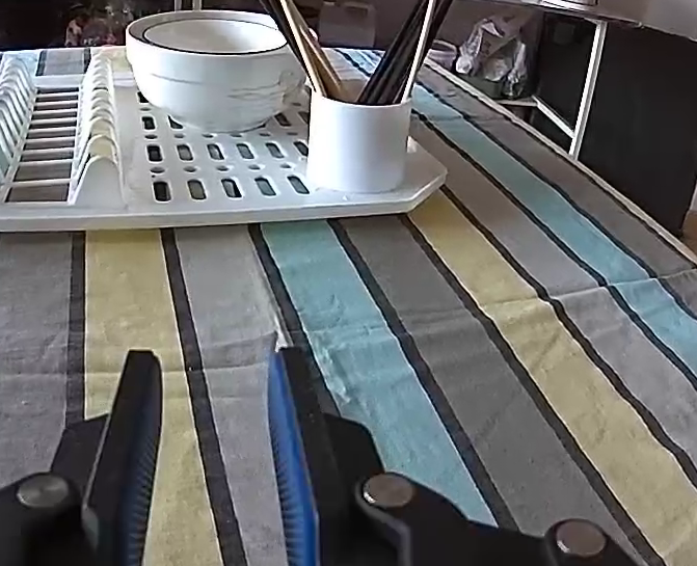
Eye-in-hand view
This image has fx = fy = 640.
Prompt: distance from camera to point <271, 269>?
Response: Along the camera's viewing axis, point <271, 269> is 34.7 cm out.

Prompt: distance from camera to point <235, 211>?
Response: Along the camera's viewing axis, point <235, 211> is 36.4 cm out.

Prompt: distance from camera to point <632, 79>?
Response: Along the camera's viewing axis, point <632, 79> is 179.3 cm out.

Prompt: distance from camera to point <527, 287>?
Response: Along the camera's viewing axis, point <527, 287> is 37.4 cm out.

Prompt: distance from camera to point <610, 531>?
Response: Along the camera's viewing axis, point <610, 531> is 23.1 cm out.

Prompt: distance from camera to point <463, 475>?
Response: Along the camera's viewing axis, point <463, 475> is 24.8 cm out.

